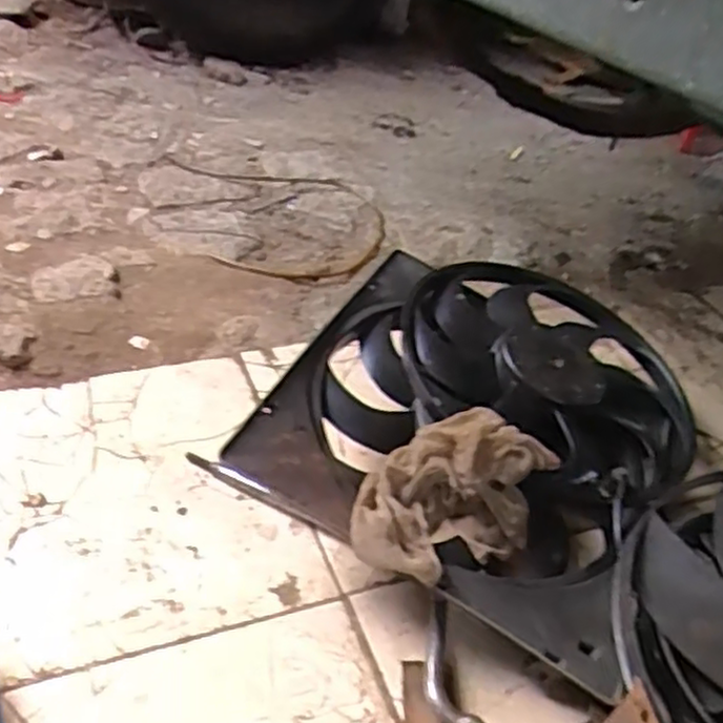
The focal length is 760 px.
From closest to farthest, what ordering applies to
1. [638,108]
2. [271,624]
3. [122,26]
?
[271,624], [638,108], [122,26]

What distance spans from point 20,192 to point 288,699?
0.893 meters

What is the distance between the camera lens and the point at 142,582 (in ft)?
2.404

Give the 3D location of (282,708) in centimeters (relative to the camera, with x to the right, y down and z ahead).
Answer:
(-6.9, 30.0, 65.7)

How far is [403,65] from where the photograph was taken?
67.01 inches

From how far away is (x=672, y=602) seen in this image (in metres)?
0.668

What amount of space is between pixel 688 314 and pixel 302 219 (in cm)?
62.0

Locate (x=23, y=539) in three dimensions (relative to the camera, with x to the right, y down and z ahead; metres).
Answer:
(-0.335, 0.176, 0.754)

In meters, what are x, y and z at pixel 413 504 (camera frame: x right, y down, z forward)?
(0.051, 0.139, 0.739)

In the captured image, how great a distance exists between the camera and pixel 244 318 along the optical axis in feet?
3.443

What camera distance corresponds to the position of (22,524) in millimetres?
769

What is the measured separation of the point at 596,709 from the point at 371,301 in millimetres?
490

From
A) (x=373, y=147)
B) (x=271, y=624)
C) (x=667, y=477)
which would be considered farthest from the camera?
(x=373, y=147)

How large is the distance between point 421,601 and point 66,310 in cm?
59.2

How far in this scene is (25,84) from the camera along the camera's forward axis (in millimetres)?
1457

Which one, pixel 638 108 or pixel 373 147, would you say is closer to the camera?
pixel 638 108

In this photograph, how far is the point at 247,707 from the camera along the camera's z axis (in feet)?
2.139

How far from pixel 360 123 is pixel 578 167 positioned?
0.428 metres

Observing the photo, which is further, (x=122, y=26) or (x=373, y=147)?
(x=122, y=26)

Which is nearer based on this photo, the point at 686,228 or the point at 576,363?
the point at 576,363

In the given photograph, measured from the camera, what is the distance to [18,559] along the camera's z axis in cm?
73.7

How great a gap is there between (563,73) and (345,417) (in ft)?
4.039

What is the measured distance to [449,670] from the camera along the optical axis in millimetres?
693
